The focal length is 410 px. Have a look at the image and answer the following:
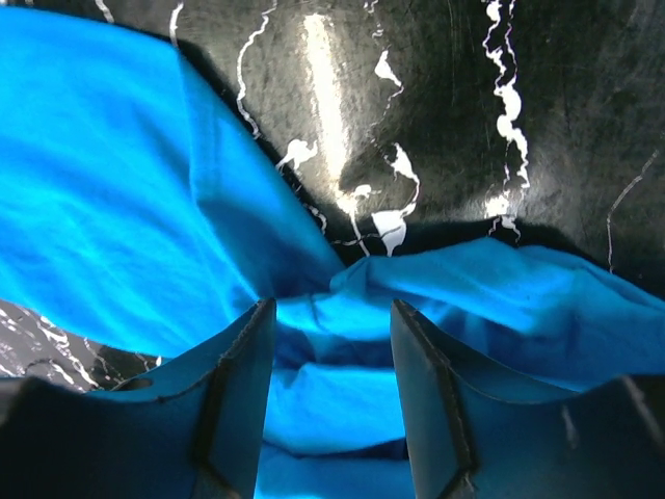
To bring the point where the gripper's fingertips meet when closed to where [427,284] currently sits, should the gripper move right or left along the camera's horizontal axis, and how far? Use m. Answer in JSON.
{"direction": "right", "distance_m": 0.037}

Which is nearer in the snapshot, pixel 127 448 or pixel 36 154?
pixel 127 448

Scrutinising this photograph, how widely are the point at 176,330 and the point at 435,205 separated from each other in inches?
6.55

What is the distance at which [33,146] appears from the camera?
0.657 ft

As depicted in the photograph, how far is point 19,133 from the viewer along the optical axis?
198 mm

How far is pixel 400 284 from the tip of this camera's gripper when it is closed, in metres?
0.03

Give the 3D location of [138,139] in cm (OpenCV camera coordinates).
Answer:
(-8.6, -5.0, 17.6)

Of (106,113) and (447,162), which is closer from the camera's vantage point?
(447,162)

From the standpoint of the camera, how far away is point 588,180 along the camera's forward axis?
0.443 ft

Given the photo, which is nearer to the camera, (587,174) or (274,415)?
(587,174)

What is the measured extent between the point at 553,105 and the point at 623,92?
0.02 metres

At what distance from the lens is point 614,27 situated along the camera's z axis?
10.9cm

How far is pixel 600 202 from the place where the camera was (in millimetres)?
138

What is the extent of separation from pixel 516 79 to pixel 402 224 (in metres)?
0.07

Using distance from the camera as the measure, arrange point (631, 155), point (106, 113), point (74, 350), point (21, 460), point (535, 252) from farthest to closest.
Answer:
point (74, 350) → point (106, 113) → point (535, 252) → point (631, 155) → point (21, 460)

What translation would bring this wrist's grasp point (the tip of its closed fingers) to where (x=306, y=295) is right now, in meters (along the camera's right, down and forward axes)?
(-0.011, -0.002, 0.021)

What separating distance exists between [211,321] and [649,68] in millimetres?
216

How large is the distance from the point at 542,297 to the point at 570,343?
0.04 metres

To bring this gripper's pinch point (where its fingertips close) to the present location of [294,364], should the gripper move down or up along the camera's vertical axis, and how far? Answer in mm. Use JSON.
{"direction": "down", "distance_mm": 35}

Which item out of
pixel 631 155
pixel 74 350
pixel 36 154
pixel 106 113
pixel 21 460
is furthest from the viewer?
pixel 74 350

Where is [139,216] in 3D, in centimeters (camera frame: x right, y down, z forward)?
(-10.1, -1.9, 20.7)

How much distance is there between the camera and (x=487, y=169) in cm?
14.3

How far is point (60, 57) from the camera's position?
163mm

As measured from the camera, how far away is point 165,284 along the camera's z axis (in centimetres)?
23.0

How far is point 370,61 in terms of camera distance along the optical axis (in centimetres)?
13.4

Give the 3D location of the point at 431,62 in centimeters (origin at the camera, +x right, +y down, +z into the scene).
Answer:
(3.0, -6.0, 12.8)

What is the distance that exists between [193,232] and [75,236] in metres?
0.09
